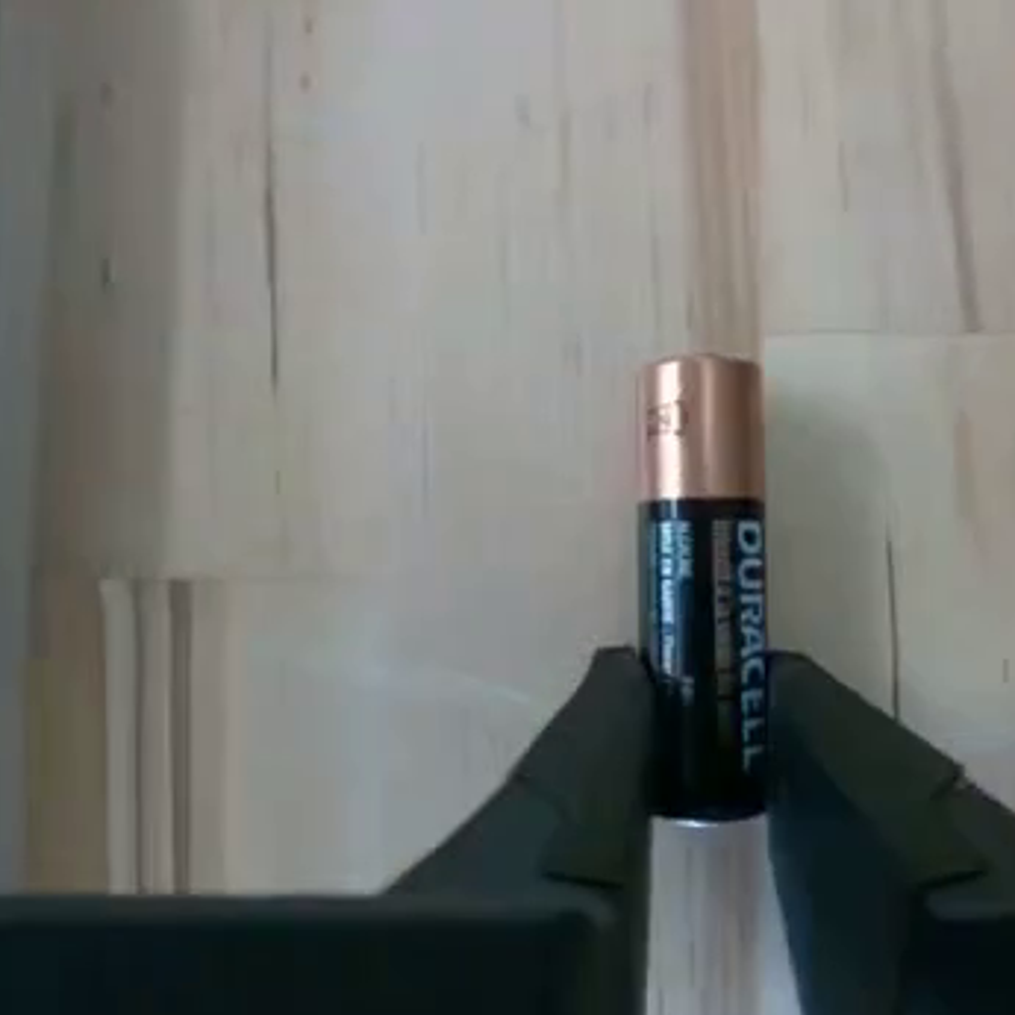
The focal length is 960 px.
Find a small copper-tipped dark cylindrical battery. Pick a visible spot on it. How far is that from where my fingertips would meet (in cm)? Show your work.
Where the fingertips would meet: at (718, 704), depth ~ 11.0 cm
Small copper-tipped dark cylindrical battery: at (698, 392), depth ~ 8.8 cm
Ahead = object depth - fingertip depth = 8.8 - 11.0 = -2.2 cm
Right of the fingertips ~ -0.4 cm
Down from the fingertips ~ -3.2 cm
Distance = sqrt(ahead**2 + right**2 + down**2) = sqrt((-2.2)**2 + (-0.4)**2 + (-3.2)**2) = 3.9 cm
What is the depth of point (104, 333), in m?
0.094
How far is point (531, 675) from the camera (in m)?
0.093
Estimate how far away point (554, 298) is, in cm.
9.4
